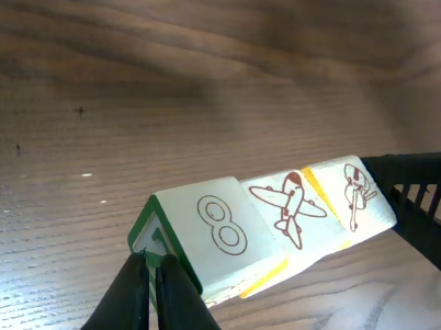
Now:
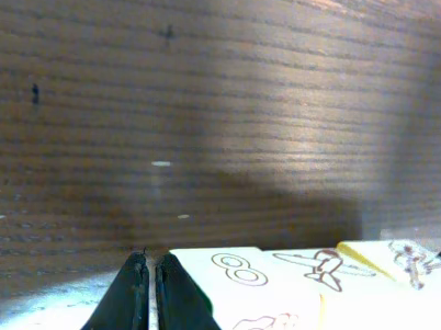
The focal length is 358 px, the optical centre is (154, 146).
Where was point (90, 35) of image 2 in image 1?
[41, 117]
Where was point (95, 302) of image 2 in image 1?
[63, 253]
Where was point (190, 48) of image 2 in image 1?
[93, 115]
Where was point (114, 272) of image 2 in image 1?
[71, 236]
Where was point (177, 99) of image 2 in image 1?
[90, 141]
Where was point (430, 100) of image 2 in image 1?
[243, 119]
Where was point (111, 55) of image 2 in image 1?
[53, 125]
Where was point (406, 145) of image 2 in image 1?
[234, 146]
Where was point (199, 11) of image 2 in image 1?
[95, 96]
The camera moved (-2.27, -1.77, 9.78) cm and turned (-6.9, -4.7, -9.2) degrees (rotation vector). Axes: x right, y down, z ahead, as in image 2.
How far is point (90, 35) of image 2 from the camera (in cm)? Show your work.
In image 1: (41, 117)
Lens distortion: small
With the camera's turn undone = (41, 117) rotated by (6.9, 4.7, 9.2) degrees = (80, 59)
Parallax in y = 59 − 35 = 24 px
Pixels from centre = 59 − 146 = -87 px
Depth = (focal length × move down − pixels from centre × move ahead) ÷ parallax = (358 × (-1.77) − (-87) × 9.78) ÷ 24 = (-633.66 − (-850.86)) ÷ 24 = 217.2 ÷ 24 = 9.0 cm
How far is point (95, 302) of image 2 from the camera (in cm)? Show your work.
In image 1: (63, 253)
Lens distortion: small
With the camera's turn undone = (63, 253) rotated by (6.9, 4.7, 9.2) degrees = (84, 193)
Parallax in y = 193 − 302 = -109 px
Pixels from centre = 193 − 146 = 47 px
Depth = (focal length × move down − pixels from centre × move ahead) ÷ parallax = (358 × (-1.77) − 47 × 9.78) ÷ (-109) = (-633.66 − 459.66) ÷ (-109) = -1093.32 ÷ (-109) = 10.0 cm
